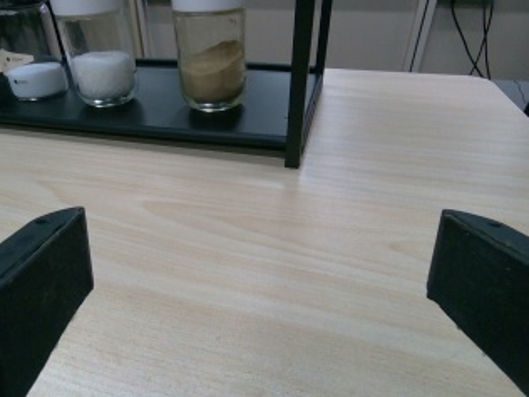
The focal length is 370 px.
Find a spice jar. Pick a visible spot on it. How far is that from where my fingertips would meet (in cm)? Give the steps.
Where the fingertips would meet: pixel (252, 217), depth ~ 11.2 cm
Spice jar: pixel (208, 15), depth ~ 27.3 cm
Ahead = object depth - fingertip depth = 27.3 - 11.2 = 16.1 cm
Right of the fingertips ~ -2.0 cm
Down from the fingertips ~ -14.2 cm
Total distance = sqrt(ahead**2 + right**2 + down**2) = sqrt(16.1**2 + (-2.0)**2 + (-14.2)**2) = 21.6 cm
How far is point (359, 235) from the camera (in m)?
0.199
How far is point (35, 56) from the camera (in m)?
0.350
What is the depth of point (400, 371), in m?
0.135
